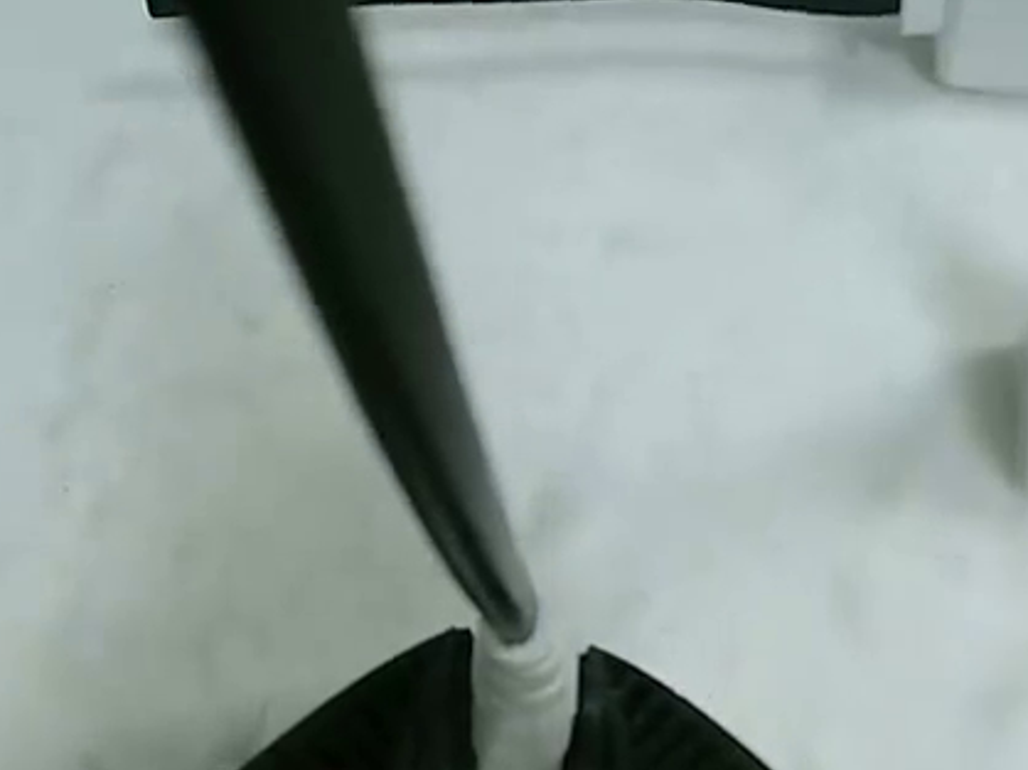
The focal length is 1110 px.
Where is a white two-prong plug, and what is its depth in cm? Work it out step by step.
Pixel: (515, 751)
Edges: (474, 727), (570, 731)
Size in the image = √((570 - 474)² + (731 - 727)²) = 96 px
Real size ≈ 1.1 cm
Distance = focal length · real size / size in the image = 1110 · 1.1 / 96 = 12.7 cm
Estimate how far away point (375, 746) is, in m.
0.114
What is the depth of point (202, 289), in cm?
19.9
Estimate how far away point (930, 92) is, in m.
0.202
